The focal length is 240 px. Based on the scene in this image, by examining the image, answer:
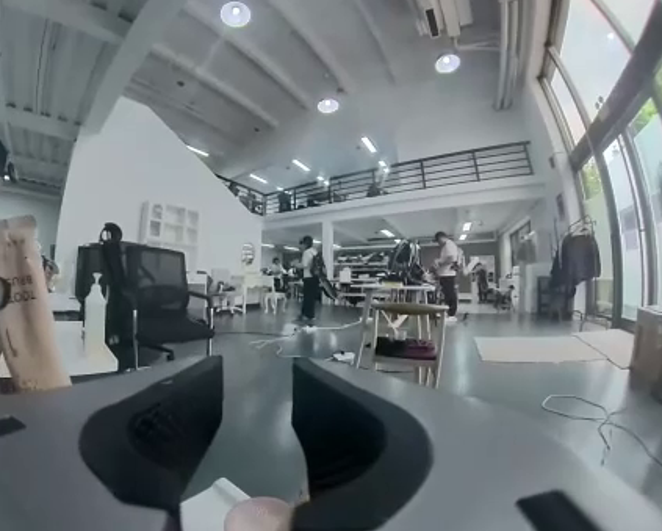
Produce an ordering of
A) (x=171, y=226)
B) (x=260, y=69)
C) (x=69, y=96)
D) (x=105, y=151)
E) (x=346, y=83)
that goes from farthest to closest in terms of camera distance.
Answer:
(x=346, y=83)
(x=260, y=69)
(x=171, y=226)
(x=105, y=151)
(x=69, y=96)

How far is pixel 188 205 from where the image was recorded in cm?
359.6

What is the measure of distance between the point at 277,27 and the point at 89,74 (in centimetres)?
464.6

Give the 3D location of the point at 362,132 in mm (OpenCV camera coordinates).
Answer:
(1093, -3890, 6574)

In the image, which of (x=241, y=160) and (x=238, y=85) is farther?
(x=241, y=160)

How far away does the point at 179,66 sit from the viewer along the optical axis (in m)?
3.911

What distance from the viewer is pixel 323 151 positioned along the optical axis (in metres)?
7.293

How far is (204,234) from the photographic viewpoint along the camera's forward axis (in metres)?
3.927

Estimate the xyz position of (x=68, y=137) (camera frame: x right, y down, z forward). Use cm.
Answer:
(-315.8, -159.2, 148.5)

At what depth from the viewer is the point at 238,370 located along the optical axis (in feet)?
6.133

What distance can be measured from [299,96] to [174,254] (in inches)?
257.48

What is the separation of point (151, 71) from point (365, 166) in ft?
22.413

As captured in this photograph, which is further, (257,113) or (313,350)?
(257,113)

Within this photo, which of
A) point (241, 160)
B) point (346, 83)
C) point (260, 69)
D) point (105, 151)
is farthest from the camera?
point (241, 160)

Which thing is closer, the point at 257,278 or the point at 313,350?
the point at 313,350

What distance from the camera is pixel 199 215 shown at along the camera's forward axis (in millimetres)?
3794

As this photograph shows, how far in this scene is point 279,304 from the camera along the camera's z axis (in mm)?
5639

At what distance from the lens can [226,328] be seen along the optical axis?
10.597ft

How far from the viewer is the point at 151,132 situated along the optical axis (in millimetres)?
2840

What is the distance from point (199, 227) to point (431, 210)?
5167 millimetres

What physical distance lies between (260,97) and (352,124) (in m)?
2.935

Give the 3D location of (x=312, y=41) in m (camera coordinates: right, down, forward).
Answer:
(-0.082, -5.083, 4.133)

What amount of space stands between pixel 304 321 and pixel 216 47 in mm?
6597
